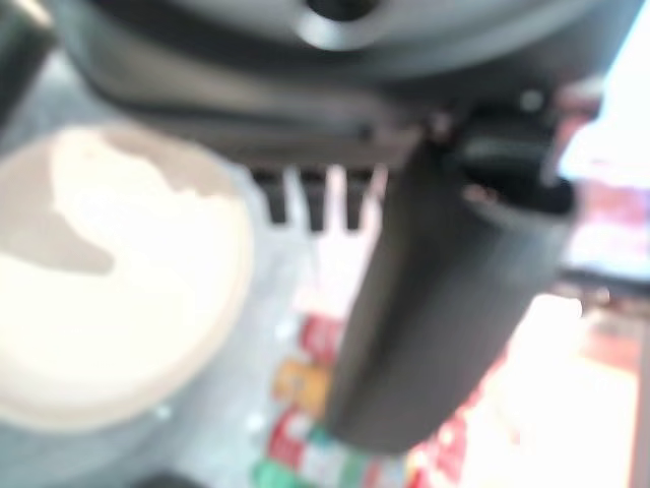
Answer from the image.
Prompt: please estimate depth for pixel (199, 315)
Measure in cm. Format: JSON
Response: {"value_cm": 27}

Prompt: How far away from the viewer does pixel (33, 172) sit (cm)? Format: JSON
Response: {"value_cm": 16}

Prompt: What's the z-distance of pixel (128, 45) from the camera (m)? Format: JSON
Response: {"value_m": 0.05}

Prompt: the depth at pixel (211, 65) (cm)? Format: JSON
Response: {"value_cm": 4}

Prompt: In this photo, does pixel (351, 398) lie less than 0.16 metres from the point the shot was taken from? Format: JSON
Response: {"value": true}

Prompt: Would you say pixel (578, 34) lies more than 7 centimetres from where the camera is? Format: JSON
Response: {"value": false}

